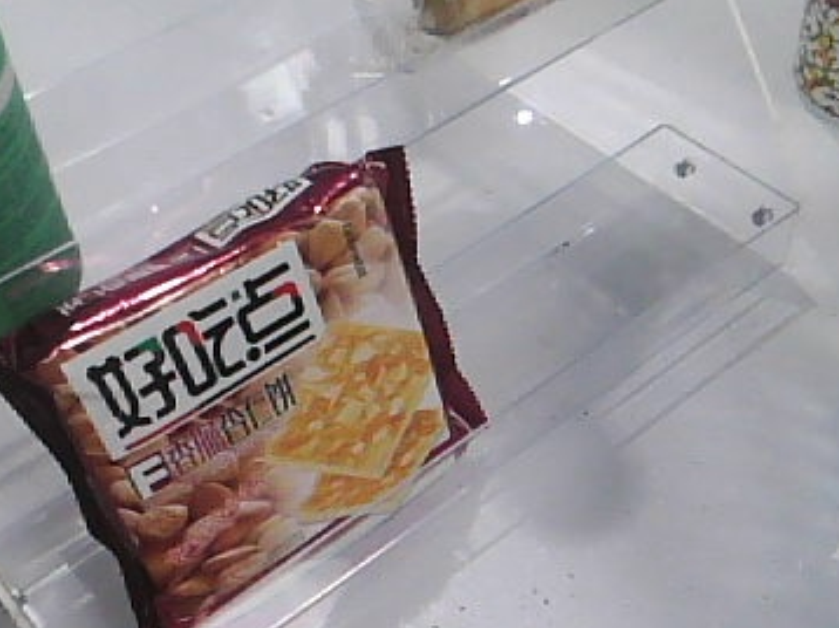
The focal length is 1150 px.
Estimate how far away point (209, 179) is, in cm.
55.2
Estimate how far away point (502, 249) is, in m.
0.521
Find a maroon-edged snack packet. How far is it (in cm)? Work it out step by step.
Pixel: (244, 394)
Edge pixels: (78, 495), (427, 284)
Size in pixels = sqrt((427 - 78)**2 + (495 - 284)**2) = 408 px
True size ~ 13.5 cm
Depth = focal length * true size / size in pixels = 1150 * 13.5 / 408 = 38.1 cm
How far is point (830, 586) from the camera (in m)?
0.409
